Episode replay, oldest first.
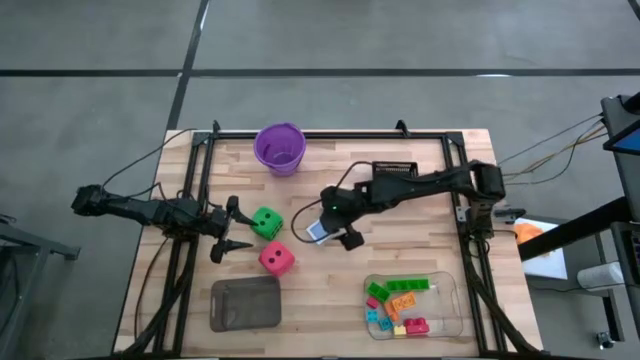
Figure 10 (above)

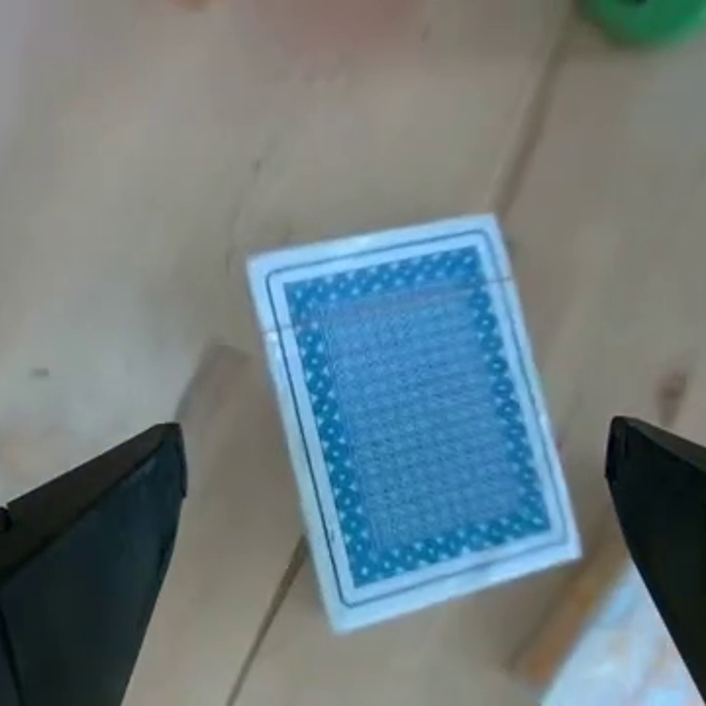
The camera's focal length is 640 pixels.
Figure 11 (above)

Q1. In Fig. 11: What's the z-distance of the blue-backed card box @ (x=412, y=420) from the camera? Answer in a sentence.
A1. I'd say 15.4 cm.

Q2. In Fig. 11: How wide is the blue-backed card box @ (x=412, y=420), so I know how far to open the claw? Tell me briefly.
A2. Somewhere near 6.4 cm.

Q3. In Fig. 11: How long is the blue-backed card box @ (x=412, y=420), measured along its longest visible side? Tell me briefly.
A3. About 9.0 cm, I think.

